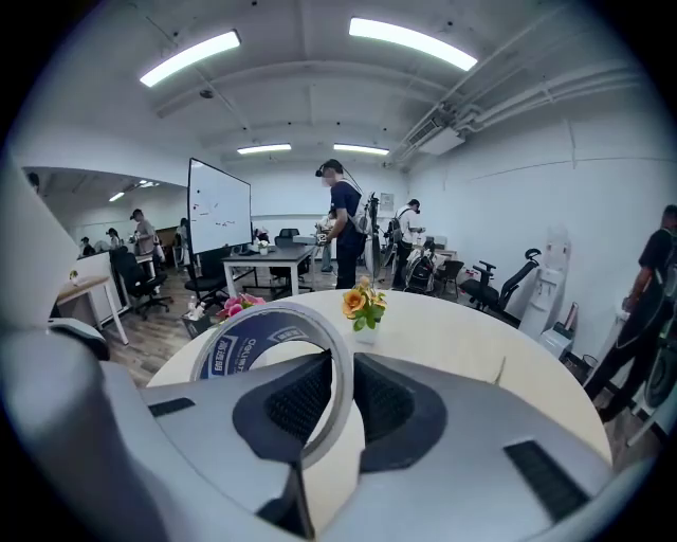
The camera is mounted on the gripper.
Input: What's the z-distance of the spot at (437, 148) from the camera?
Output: 268.8 cm
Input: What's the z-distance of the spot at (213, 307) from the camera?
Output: 193.3 cm
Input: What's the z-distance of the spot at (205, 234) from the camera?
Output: 138.5 cm
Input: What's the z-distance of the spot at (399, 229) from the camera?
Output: 262.3 cm
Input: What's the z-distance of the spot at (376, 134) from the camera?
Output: 327.5 cm
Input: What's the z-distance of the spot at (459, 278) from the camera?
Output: 244.6 cm
